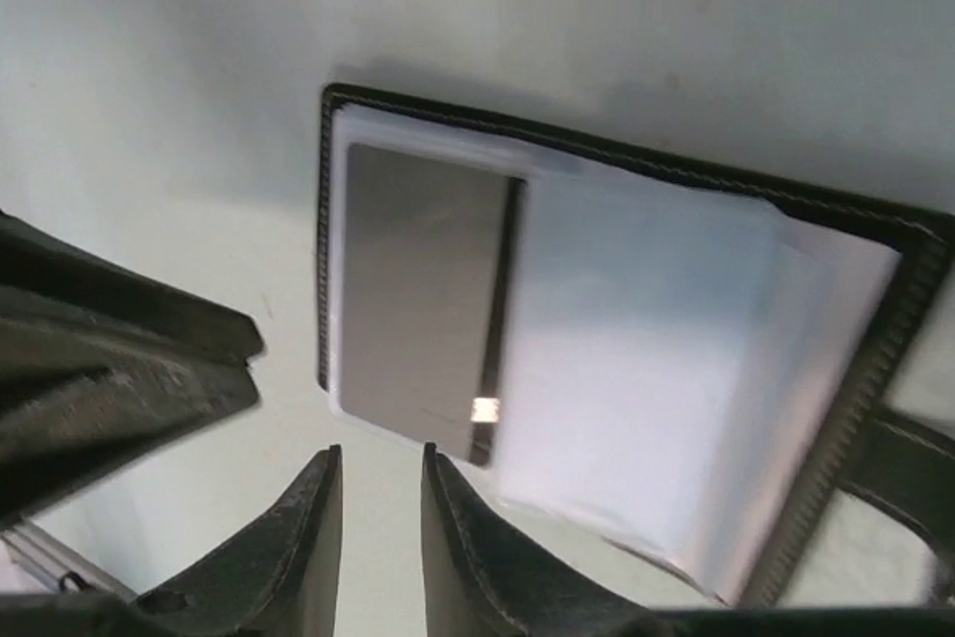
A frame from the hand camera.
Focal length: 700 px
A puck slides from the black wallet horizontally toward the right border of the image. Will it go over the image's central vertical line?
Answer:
no
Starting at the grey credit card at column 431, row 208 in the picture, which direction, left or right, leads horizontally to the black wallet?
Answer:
right
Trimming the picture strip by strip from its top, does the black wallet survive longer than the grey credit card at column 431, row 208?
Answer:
yes
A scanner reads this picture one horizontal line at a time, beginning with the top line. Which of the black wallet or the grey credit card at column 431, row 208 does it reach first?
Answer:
the grey credit card
